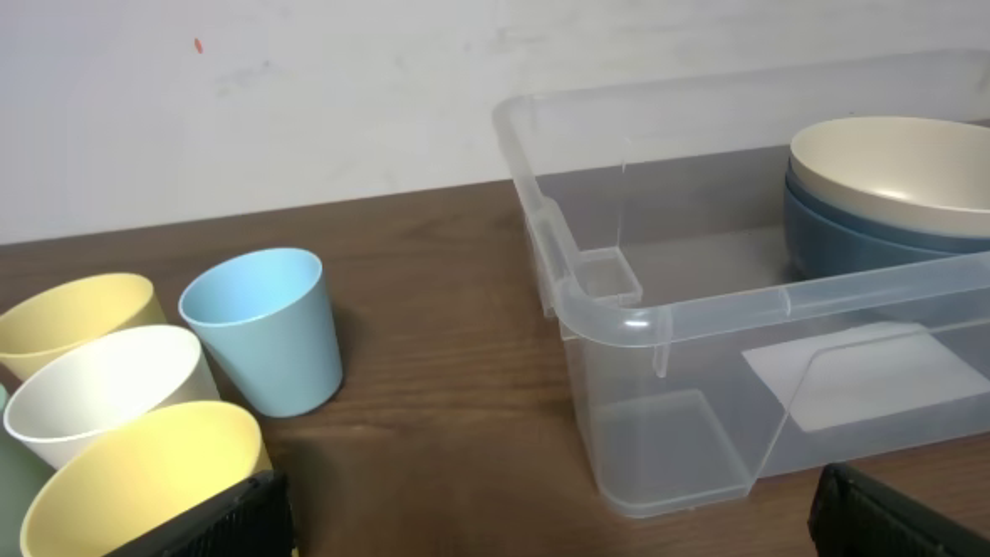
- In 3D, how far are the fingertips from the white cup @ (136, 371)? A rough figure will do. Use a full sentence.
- Right now, the white cup @ (136, 371) is 0.28 m from the gripper tips.
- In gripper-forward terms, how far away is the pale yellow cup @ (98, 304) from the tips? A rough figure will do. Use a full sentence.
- The forward offset of the pale yellow cup @ (98, 304) from the gripper's fingertips along the gripper's pointing direction is 0.22 m.
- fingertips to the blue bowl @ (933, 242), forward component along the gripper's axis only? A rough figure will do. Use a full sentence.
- Only counting the approach direction, the blue bowl @ (933, 242) is forward of the fingertip plane by 0.21 m.
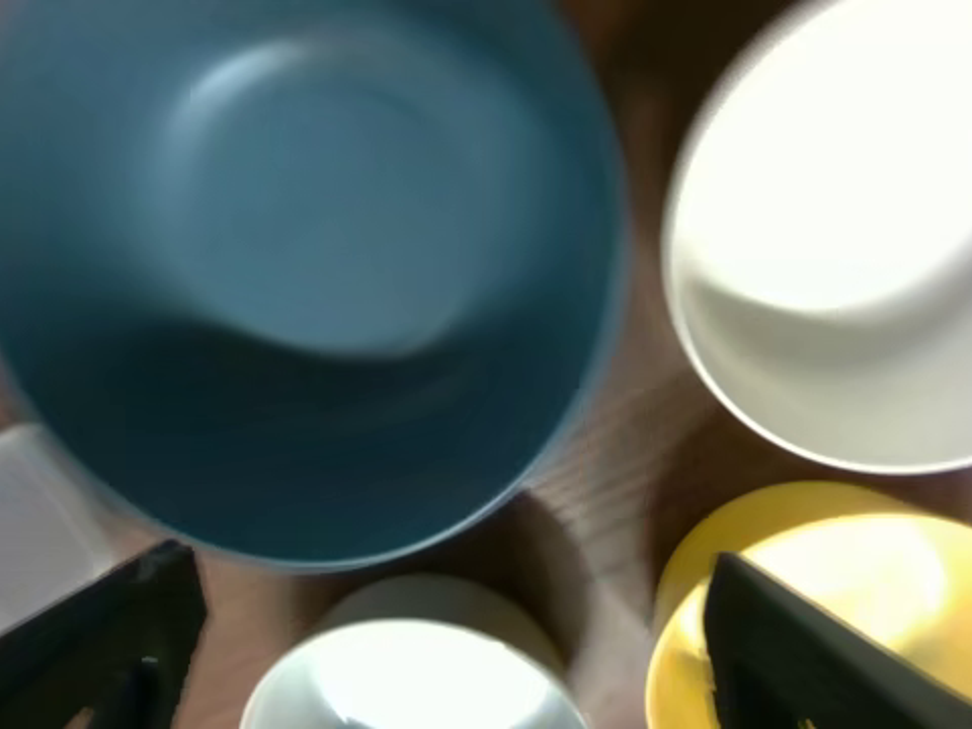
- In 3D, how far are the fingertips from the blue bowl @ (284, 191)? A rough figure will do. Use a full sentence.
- Right now, the blue bowl @ (284, 191) is 0.16 m from the gripper tips.
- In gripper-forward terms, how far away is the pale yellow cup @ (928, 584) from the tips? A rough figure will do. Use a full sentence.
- The forward offset of the pale yellow cup @ (928, 584) from the gripper's fingertips along the gripper's pointing direction is 0.10 m.
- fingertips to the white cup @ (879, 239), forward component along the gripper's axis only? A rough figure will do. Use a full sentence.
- Only counting the approach direction, the white cup @ (879, 239) is forward of the fingertip plane by 0.12 m.
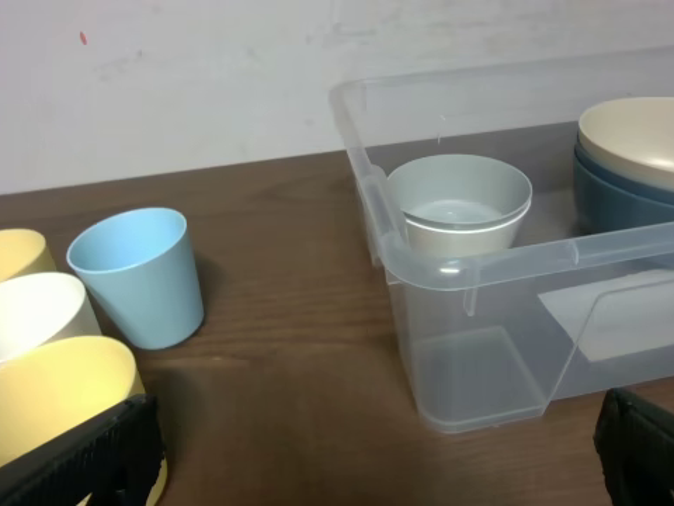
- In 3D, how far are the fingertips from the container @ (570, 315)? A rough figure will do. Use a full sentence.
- Right now, the container @ (570, 315) is 0.15 m from the gripper tips.
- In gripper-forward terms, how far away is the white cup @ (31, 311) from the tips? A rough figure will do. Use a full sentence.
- The forward offset of the white cup @ (31, 311) from the gripper's fingertips along the gripper's pointing direction is 0.17 m.
